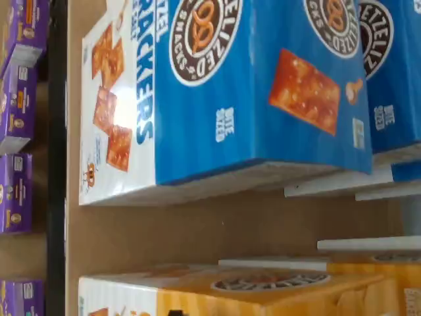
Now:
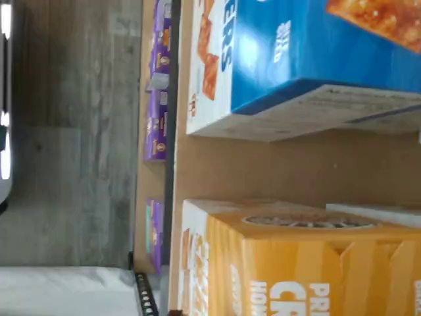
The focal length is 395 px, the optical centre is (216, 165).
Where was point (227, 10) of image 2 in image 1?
[140, 88]
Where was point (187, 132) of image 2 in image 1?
[81, 203]
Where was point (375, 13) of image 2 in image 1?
[304, 105]
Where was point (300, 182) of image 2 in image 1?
[195, 243]
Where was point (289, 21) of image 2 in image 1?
[232, 107]
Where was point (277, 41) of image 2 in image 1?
[218, 123]
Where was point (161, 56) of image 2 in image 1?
[14, 119]
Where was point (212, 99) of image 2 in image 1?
[125, 170]
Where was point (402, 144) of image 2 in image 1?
[273, 200]
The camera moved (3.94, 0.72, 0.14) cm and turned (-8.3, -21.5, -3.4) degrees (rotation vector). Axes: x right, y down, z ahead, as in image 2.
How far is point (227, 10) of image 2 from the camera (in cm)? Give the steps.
Same point in image 1: (140, 88)
Lens distortion: small
Without the rotation = (140, 88) rotated by (8.3, 21.5, 3.4) degrees = (297, 26)
Disparity in x = 297 − 227 = 70 px
Pixels from centre = 297 − 216 = 81 px
Depth = (focal length × move right − pixels from centre × move ahead) ÷ disparity = (395 × 3.94 − 81 × 0.14) ÷ 70 = (1556.3 − 11.34) ÷ 70 = 1544.96 ÷ 70 = 22.1 cm
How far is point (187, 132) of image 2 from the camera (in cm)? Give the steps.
Same point in image 1: (81, 203)
Lens distortion: small
Without the rotation = (81, 203) rotated by (8.3, 21.5, 3.4) degrees = (234, 141)
Disparity in x = 234 − 187 = 47 px
Pixels from centre = 234 − 216 = 18 px
Depth = (focal length × move right − pixels from centre × move ahead) ÷ disparity = (395 × 3.94 − 18 × 0.14) ÷ 47 = (1556.3 − 2.52) ÷ 47 = 1553.78 ÷ 47 = 33.1 cm
